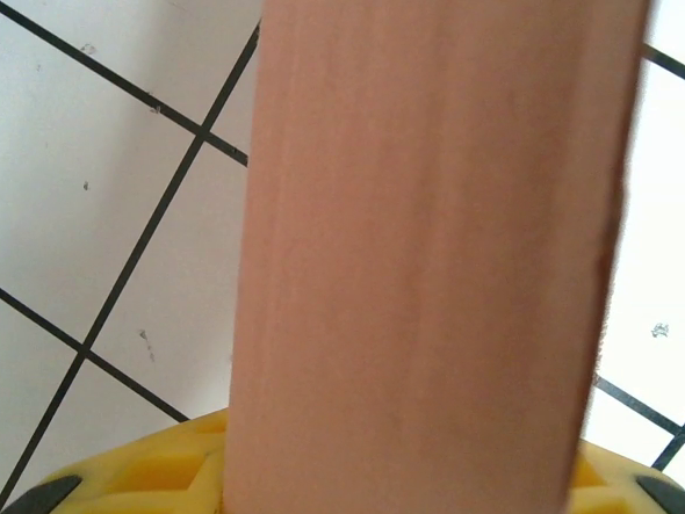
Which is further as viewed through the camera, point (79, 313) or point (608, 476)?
point (79, 313)

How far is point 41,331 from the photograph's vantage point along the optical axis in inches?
7.31

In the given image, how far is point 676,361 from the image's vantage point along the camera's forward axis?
153mm

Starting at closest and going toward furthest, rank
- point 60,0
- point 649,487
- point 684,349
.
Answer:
point 649,487
point 684,349
point 60,0

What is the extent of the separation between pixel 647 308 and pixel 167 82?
0.188 m

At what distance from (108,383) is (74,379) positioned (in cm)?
1.5

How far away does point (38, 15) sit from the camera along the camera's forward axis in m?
0.177

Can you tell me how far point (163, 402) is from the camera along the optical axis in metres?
0.181

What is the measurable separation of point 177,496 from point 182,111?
146 millimetres

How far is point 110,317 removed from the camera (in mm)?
181

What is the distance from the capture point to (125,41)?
0.173m

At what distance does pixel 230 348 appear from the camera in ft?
0.575

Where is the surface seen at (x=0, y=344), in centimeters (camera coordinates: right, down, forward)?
(-14.2, 3.6, 18.9)

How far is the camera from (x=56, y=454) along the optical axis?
0.619 feet

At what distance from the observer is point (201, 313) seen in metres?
0.176

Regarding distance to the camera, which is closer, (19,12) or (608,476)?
(608,476)

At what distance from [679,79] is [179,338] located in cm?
19.7

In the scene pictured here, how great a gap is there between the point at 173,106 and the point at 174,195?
0.109ft

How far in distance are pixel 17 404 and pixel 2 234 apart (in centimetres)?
7.1

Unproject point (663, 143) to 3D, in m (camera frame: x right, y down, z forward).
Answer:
(0.105, -0.037, 0.149)

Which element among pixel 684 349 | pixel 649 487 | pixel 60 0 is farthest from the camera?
pixel 60 0

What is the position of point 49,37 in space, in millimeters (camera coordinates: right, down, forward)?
(-114, -85, 177)

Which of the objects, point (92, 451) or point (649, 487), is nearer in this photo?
point (649, 487)
